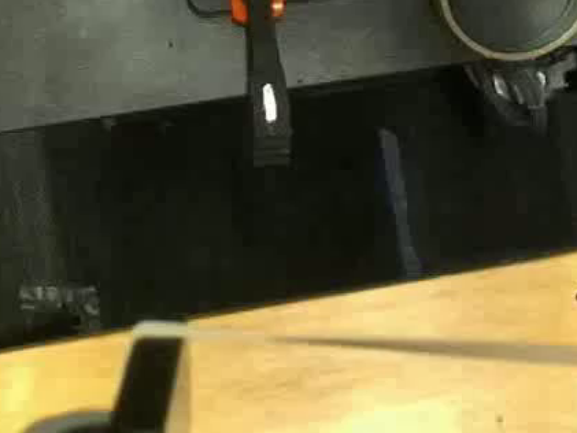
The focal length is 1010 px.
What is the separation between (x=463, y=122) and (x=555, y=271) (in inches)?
36.84

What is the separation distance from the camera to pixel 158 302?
58.79 inches

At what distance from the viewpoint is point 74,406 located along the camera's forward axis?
1.840 ft

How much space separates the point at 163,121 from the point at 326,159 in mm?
245

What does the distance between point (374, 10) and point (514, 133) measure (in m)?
0.958

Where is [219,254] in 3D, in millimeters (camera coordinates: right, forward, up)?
(-102, 1489, -56)

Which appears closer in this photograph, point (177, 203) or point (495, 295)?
point (495, 295)

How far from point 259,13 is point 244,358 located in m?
0.191

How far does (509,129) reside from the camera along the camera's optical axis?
1.475 metres

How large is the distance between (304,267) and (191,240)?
173 millimetres

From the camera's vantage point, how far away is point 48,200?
1.486m

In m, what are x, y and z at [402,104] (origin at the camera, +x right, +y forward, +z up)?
(0.166, 1.475, 0.164)

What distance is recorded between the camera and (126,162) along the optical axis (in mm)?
1482

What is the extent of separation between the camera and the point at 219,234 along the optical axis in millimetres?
1487

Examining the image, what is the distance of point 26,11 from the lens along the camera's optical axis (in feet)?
1.851

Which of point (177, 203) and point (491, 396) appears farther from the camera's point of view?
point (177, 203)

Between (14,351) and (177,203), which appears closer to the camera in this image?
(14,351)

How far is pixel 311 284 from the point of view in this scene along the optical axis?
1491mm

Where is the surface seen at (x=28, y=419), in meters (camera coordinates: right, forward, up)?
(-0.146, 0.562, -0.114)

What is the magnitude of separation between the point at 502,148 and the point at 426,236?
6.65 inches

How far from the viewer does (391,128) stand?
1477 mm
